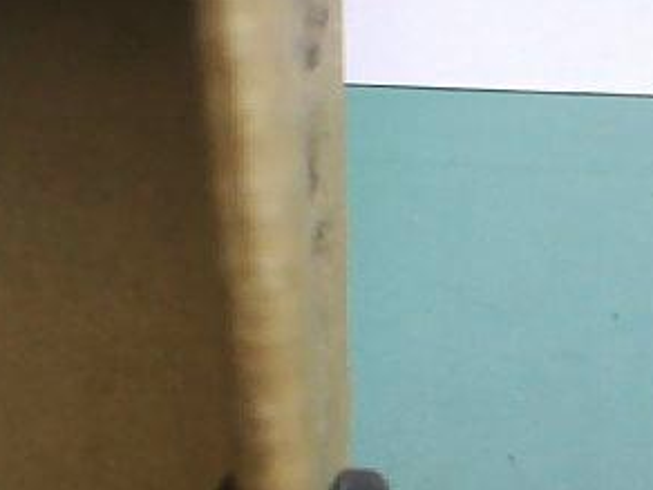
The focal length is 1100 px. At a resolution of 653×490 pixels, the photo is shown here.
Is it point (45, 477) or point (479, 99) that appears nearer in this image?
point (45, 477)

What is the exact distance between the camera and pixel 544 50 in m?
0.603

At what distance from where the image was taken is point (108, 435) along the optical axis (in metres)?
0.179

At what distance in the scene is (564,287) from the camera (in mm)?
519

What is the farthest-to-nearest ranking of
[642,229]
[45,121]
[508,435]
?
1. [642,229]
2. [508,435]
3. [45,121]

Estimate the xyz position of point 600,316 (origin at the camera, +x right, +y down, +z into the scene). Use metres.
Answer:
(0.125, 0.033, 0.509)

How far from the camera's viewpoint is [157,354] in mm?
178

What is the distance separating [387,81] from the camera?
2.009 feet

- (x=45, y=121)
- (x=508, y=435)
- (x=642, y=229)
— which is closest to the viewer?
(x=45, y=121)

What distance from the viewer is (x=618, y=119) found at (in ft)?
1.901

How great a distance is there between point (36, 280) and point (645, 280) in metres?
0.393

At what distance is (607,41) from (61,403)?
18.97 inches

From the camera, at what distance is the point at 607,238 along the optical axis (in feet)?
1.756

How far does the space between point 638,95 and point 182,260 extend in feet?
1.519

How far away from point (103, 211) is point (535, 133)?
42.8cm

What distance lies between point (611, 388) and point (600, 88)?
187 millimetres

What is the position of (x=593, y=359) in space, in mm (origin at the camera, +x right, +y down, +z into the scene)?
(119, 51, 495)

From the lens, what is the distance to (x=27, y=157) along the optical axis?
178 millimetres

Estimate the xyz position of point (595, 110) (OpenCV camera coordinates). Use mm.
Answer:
(141, -70, 585)

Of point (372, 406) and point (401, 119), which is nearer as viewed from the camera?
point (372, 406)

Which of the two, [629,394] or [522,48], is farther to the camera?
[522,48]

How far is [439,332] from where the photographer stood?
1.666 feet

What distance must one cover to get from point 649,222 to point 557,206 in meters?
0.043
